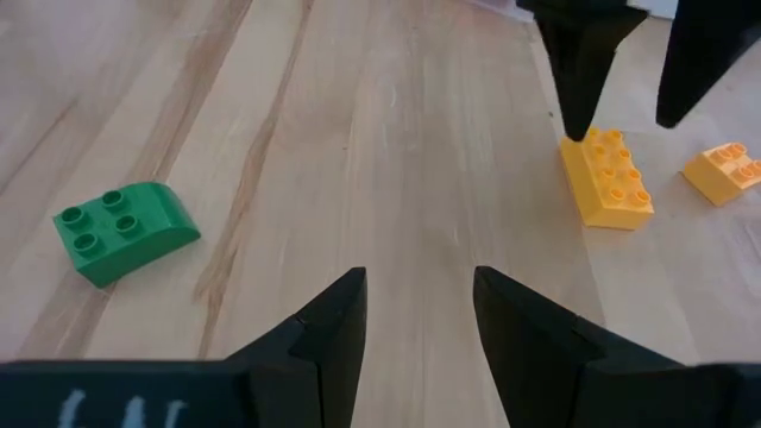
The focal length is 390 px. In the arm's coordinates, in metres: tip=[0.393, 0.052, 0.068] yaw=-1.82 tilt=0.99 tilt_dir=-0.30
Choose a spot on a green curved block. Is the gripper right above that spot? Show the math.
Green curved block: pixel (125, 230)
Where the gripper would land: (394, 350)
Offset right in the image ≈ -0.110 m
Offset up in the image ≈ 0.036 m
Image right, in the arm's axes = (cos(yaw), sin(yaw)) = (cos(-1.82), sin(-1.82)) = (-0.247, -0.969)
Image up, in the arm's axes = (-sin(yaw), cos(yaw)) = (0.969, -0.247)
Move = offset right × image right + offset up × image up = -0.110 × (-0.247, -0.969) + 0.036 × (0.969, -0.247) = (0.062, 0.098) m
Goal = tip + move = (0.393, 0.052) + (0.062, 0.098) = (0.455, 0.150) m
Length of the move = √(0.062² + 0.098²) = 0.116 m
Lined up (within 0.02 m)? 0.116 ≥ 0.02, so no
